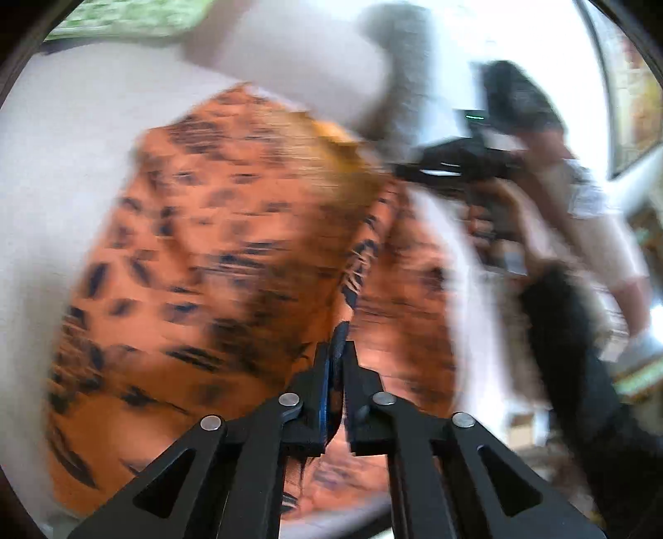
Operator: Tell which is farther away: the spot at pixel 395,126 or the spot at pixel 209,78.
Robot: The spot at pixel 395,126
Operator: depth from camera for the spot at pixel 157,126
Robot: Approximately 25.3 centimeters
Operator: How far from the camera would you say the spot at pixel 364,132 is?
Robot: Approximately 49.1 centimeters
Operator: distance from camera to the spot at pixel 297,99?
Robot: Approximately 40.9 centimeters
Operator: What depth does the camera see the spot at pixel 333,86 at?
Robot: Approximately 40.1 centimeters
Operator: Could you work out the distance between the spot at pixel 364,132 and the spot at pixel 157,126?
Robot: Approximately 41.4 centimeters
Operator: Kindly provide the distance between the spot at pixel 333,86 and the spot at pixel 386,79.
Robot: Approximately 13.4 centimeters
Operator: Compute the depth of the spot at pixel 386,79 in camera coordinates.
Robot: Approximately 42.6 centimeters
